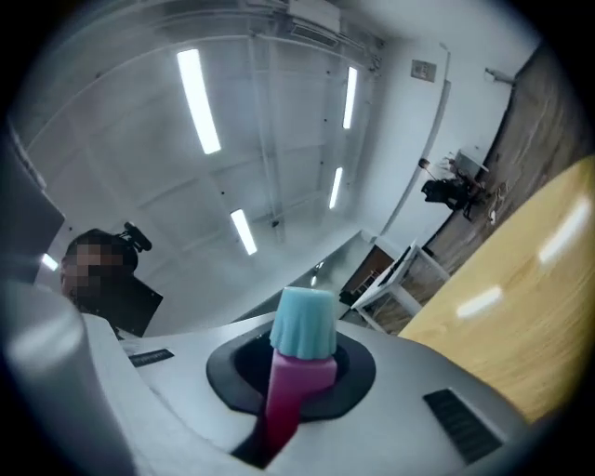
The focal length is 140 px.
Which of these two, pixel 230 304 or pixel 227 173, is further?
pixel 230 304

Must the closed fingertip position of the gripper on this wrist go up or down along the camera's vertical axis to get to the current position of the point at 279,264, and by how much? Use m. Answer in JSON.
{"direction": "down", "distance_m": 0.894}

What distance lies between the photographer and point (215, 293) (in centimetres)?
412.1

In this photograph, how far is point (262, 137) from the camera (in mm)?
2680

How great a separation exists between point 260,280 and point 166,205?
348.2 centimetres

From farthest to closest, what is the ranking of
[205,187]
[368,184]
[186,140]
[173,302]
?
[368,184], [173,302], [205,187], [186,140]

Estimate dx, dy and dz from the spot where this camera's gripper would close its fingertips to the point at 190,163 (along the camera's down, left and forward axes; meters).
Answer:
(-1.561, 2.130, 2.124)

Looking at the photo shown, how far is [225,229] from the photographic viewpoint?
12.366 feet

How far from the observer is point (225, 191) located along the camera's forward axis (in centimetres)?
313.7

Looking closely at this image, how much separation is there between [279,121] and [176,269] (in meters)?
4.808

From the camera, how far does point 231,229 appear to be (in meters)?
3.890

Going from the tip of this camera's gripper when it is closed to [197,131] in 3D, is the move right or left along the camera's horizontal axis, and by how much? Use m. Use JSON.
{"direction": "left", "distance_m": 1.317}

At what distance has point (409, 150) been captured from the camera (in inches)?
123.39

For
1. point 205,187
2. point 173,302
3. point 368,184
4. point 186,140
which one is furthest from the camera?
point 368,184

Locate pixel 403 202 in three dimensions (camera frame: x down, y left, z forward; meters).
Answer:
(-1.273, -3.724, 4.197)

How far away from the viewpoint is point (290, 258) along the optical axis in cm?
519.8

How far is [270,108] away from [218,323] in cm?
586.6

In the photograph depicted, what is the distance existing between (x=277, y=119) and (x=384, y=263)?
22.044 ft

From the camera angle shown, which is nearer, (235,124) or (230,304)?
(235,124)

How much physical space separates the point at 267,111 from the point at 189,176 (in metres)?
2.141

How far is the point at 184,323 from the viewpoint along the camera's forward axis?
11.106ft

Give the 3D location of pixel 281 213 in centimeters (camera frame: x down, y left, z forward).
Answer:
(-81.1, 50.9, 449.6)

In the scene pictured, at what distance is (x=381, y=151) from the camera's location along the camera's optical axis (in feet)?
12.685

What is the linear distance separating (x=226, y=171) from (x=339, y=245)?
4.755 meters

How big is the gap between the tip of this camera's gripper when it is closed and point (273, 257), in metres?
5.151

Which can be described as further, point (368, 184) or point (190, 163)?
point (368, 184)

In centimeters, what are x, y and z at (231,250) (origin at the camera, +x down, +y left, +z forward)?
(40.7, 219.9, 444.7)
